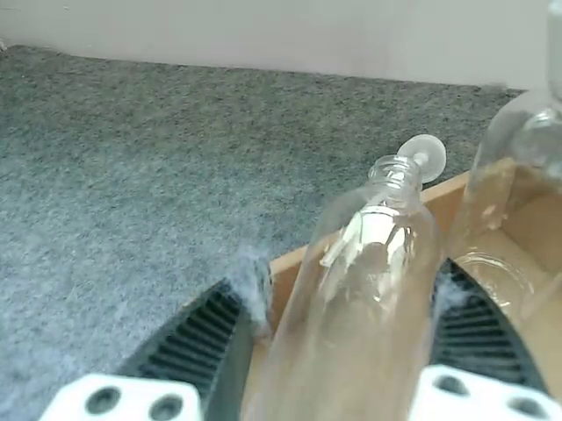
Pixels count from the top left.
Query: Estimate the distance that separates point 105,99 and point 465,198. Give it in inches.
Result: Around 10.9 inches
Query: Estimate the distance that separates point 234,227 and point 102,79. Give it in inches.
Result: Around 8.5 inches
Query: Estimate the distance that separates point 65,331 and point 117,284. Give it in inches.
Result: Around 1.2 inches
